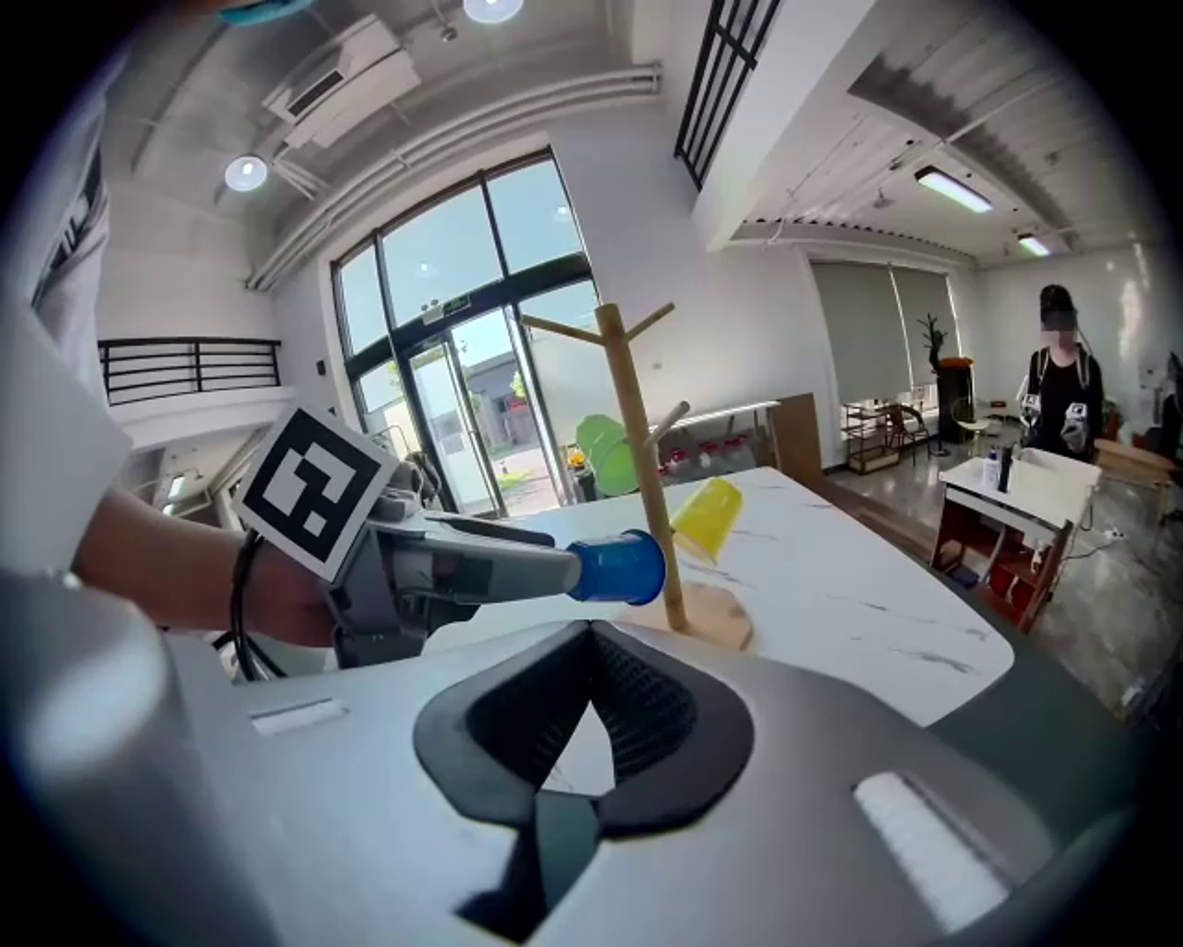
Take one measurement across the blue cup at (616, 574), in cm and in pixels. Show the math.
True size ~ 4.7 cm
Endpoints: (616, 537), (616, 602)
Size in pixels = 602 - 537 = 65 px
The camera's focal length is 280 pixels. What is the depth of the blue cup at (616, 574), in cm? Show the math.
Depth = focal length * true size / size in pixels = 280 * 4.7 / 65 = 20.2 cm
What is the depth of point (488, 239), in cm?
260.5
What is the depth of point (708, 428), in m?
2.459
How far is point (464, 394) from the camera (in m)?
3.209
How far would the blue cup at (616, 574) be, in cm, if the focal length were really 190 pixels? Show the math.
Depth = focal length * true size / size in pixels = 190 * 4.7 / 65 = 13.7 cm
